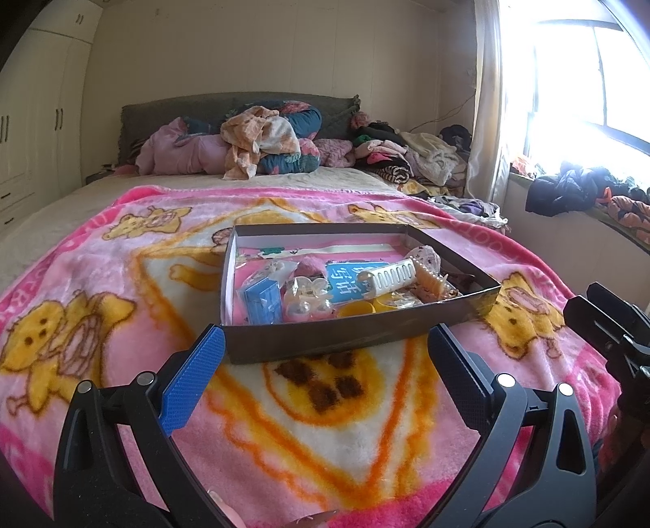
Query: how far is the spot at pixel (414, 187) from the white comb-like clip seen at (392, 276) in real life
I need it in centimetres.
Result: 157.8
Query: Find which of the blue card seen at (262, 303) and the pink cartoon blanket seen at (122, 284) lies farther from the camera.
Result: pink cartoon blanket
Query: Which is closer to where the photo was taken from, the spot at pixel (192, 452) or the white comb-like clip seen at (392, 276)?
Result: spot at pixel (192, 452)
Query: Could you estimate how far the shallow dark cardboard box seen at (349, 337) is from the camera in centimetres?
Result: 19.4
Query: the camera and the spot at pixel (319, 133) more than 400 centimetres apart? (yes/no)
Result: No
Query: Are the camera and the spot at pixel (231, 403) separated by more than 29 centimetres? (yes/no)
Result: No
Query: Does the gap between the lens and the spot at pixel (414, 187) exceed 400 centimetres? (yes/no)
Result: No
